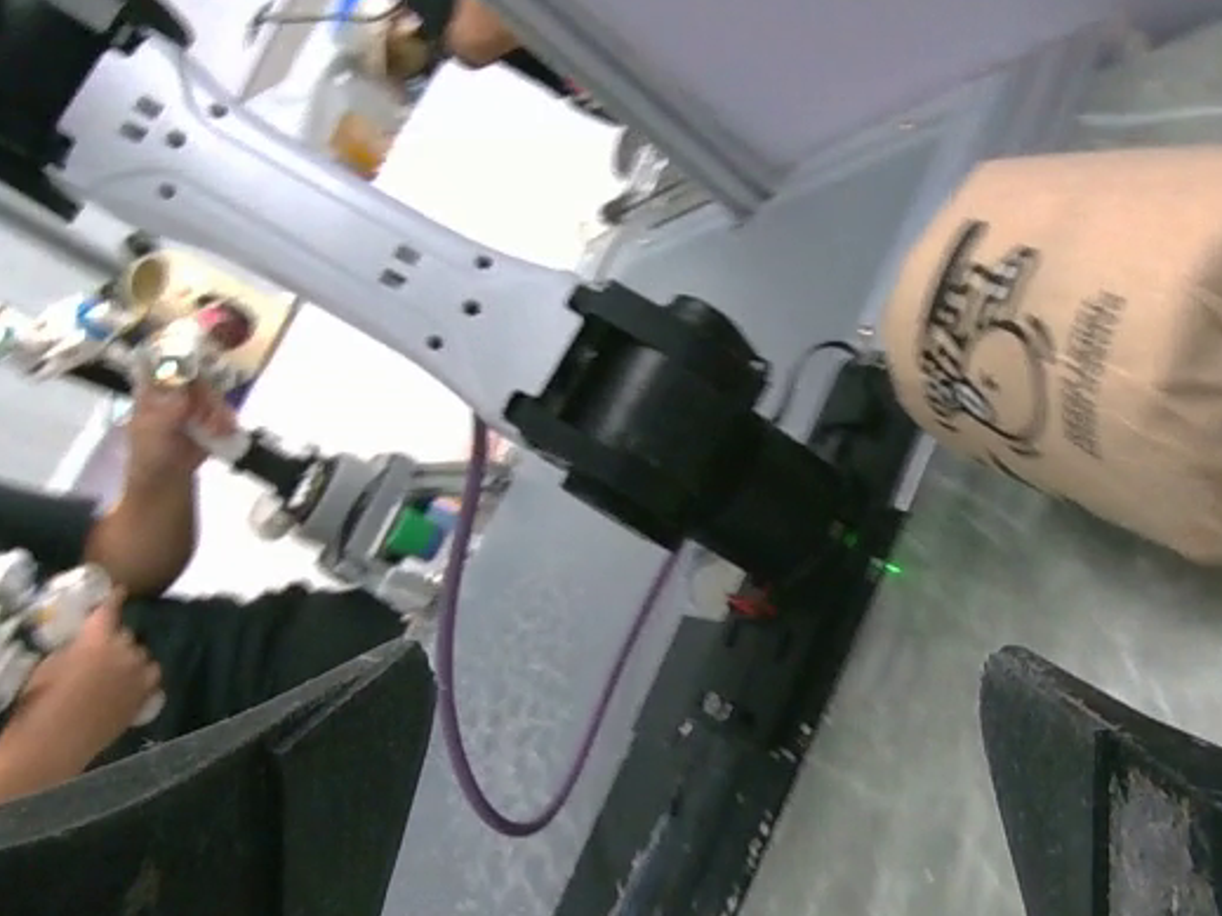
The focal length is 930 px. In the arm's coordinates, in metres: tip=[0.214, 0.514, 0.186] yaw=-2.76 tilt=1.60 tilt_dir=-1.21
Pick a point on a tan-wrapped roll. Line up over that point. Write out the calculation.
Tan-wrapped roll: pixel (1161, 330)
Going straight down, the gripper lands at: (1206, 914)
Error right in the picture ≈ 0.067 m (measured parallel to the ground, though from here the point appears left of the landing spot)
Error up in the picture ≈ 0.092 m
Picture right, in the arm's axes = (cos(yaw), sin(yaw)) = (cos(-2.76), sin(-2.76)) = (-0.928, -0.372)
Picture up, in the arm's axes = (-sin(yaw), cos(yaw)) = (0.372, -0.928)
Move = error right · picture right + error up · picture up = 0.067 · (-0.928, -0.372) + 0.092 · (0.372, -0.928) = (-0.028, -0.110) m
Goal = tip + move = (0.214, 0.514) + (-0.028, -0.110) = (0.186, 0.404) m
Distance to move = √((-0.028)² + (-0.110)²) = 0.114 m
Lined up before moving (within 0.02 m)? 0.114 ≥ 0.02, so no
